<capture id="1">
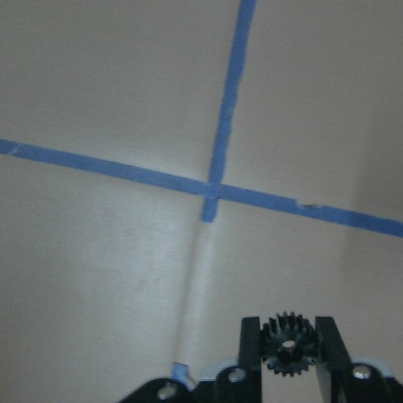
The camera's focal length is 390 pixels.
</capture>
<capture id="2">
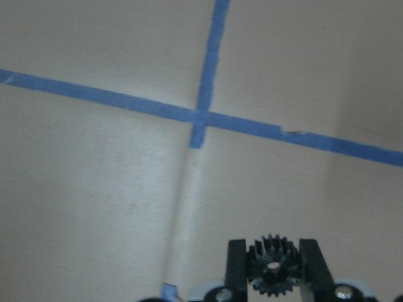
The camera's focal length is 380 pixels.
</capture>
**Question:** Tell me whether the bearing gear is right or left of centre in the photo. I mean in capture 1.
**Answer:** right

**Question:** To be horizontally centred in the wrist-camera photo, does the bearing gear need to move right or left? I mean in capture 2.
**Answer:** left

